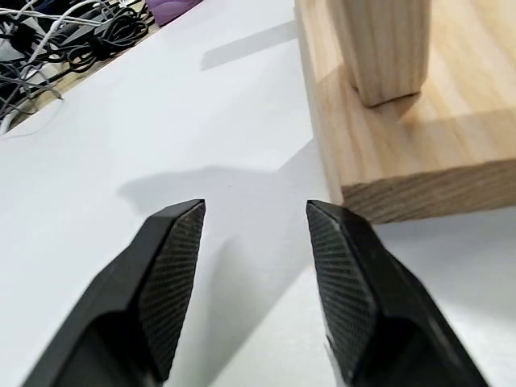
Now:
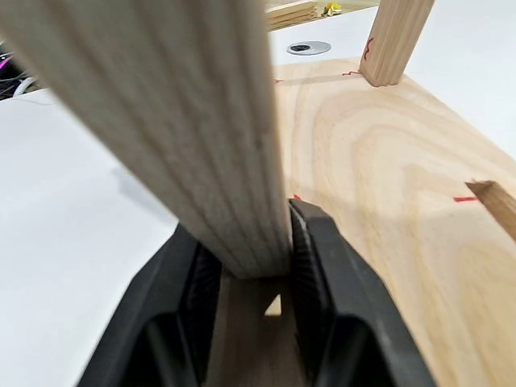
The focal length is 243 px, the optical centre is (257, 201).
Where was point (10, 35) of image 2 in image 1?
moved
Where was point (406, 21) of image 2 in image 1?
out of view
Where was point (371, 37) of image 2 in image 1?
out of view
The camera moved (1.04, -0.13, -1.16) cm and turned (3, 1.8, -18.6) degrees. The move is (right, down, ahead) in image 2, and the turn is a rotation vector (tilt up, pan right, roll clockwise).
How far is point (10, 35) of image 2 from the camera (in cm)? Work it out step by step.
In image 1: it moved, so can't triangulate
Depth by eye ≈ 3.0 cm
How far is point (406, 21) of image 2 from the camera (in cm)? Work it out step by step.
In image 1: out of view, so can't triangulate
Depth by eye ≈ 15.4 cm
